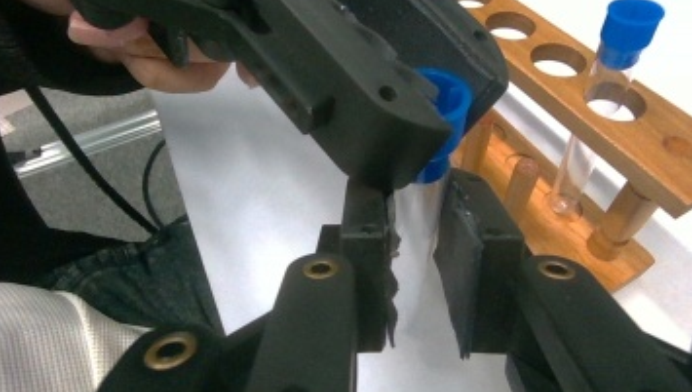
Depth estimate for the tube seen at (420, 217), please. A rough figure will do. Depth: 0.09 m.
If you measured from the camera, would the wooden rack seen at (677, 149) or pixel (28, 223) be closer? The wooden rack seen at (677, 149), it seems.
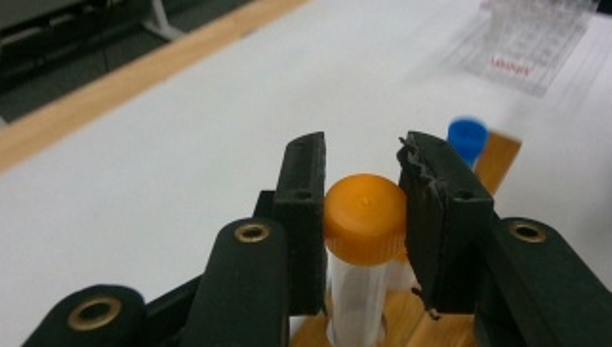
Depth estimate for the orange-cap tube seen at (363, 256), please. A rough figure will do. Depth: 0.09 m.
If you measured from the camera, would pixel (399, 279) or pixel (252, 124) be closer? Pixel (399, 279), it seems.
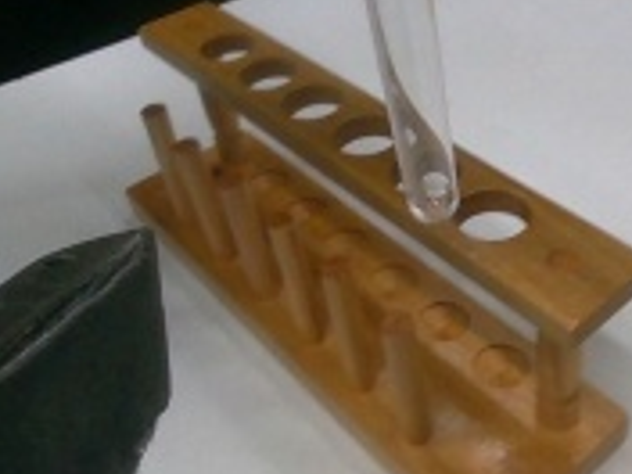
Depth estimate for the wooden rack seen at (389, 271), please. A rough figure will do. Depth: 0.32 m.
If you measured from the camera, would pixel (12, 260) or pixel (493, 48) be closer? Pixel (12, 260), it seems.
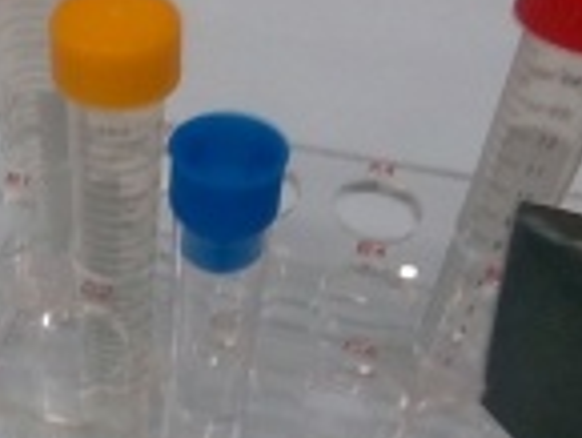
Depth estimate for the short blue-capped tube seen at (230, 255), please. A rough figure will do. Depth: 0.15 m.
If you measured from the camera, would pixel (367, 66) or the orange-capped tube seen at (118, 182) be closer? The orange-capped tube seen at (118, 182), it seems.
